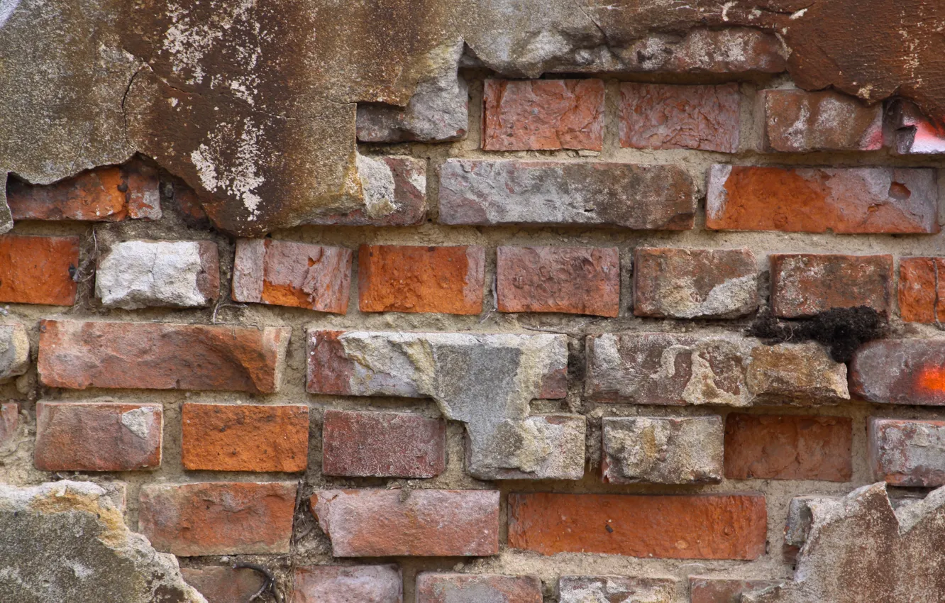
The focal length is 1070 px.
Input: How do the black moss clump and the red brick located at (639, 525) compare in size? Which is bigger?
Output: red brick
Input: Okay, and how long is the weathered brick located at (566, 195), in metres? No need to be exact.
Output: 0.25
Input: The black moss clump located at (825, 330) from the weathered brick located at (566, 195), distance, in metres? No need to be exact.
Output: 0.28
